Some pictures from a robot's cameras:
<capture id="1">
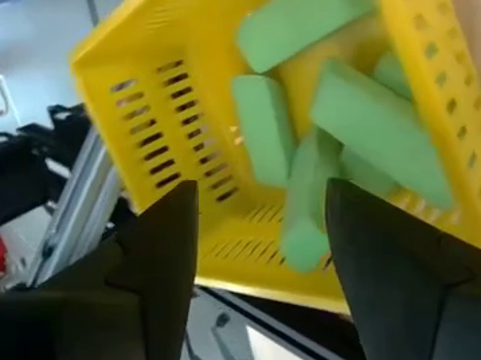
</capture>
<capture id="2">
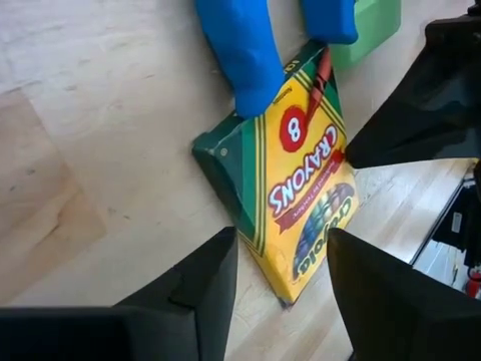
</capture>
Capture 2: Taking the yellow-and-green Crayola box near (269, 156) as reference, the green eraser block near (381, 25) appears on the right side in the photo.
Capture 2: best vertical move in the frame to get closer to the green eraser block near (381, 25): up
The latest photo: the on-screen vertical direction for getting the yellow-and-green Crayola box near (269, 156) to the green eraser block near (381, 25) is up
